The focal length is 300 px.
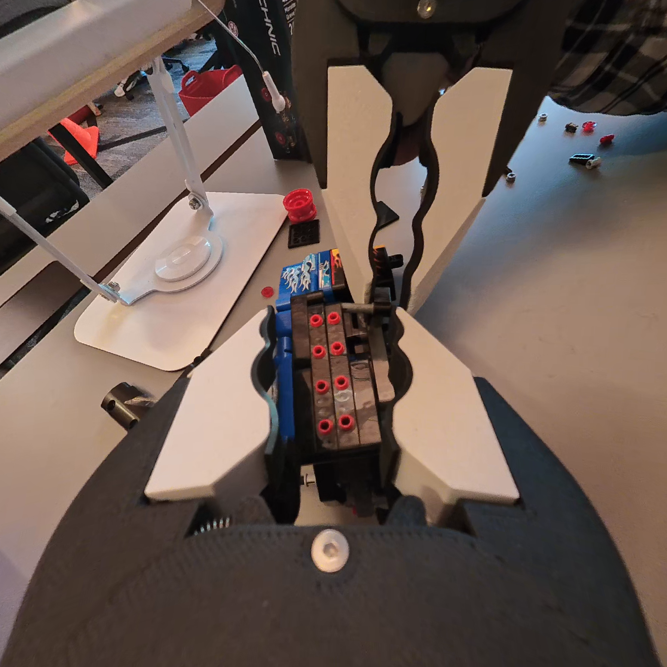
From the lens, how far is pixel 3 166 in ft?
3.03

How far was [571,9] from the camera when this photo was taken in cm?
16.8

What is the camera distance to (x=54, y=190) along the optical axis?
1027 millimetres

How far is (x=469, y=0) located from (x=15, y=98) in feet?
0.69

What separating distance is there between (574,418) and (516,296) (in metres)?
0.09

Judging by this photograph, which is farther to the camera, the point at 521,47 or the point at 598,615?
the point at 521,47

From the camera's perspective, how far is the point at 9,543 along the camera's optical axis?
205 mm

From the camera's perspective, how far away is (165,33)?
20.3 centimetres

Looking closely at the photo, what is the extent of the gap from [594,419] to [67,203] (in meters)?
1.49

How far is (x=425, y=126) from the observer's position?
0.12 m

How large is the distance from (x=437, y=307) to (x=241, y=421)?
189mm

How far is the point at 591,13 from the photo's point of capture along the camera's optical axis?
0.17m

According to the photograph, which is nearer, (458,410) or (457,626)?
(457,626)

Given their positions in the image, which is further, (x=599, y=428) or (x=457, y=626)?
(x=599, y=428)

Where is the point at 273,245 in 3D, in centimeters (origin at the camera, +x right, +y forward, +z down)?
(-6.1, 31.1, -9.0)

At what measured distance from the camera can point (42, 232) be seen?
1038mm

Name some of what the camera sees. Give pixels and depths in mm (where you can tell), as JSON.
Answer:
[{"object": "red bucket", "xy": [207, 87], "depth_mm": 2063}, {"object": "desk", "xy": [556, 332], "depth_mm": 200}, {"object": "dark lego box", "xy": [272, 67]}, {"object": "grey axle", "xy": [358, 308], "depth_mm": 139}, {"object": "small black plate", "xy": [303, 234], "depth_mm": 306}, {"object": "loose red stud", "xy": [267, 291], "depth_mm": 274}]

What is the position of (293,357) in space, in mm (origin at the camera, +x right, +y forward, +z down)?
(-17, 130, 10)
